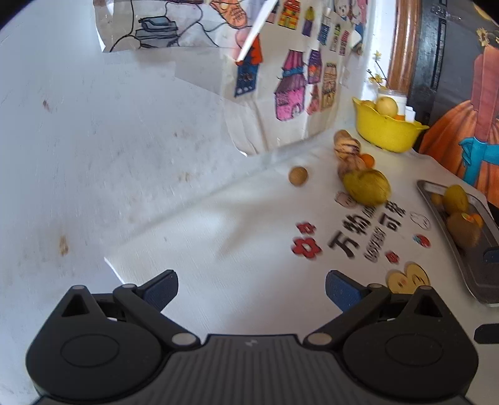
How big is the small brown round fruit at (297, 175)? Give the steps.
Physical span ≈ 2.6 cm
Edge pixels: (291, 169), (304, 182)
Apparent span = √((304 - 291)² + (182 - 169)²) = 18 px
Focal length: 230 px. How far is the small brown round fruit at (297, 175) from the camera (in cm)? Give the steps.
Distance from the camera = focal length · physical span / apparent span = 230 · 2.6 / 18 = 33.2 cm
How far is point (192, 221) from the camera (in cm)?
24.0
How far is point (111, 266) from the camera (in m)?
0.18
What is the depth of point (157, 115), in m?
0.18
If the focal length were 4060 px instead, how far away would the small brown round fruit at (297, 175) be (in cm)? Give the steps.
Distance from the camera = focal length · physical span / apparent span = 4060 · 2.6 / 18 = 586.4 cm
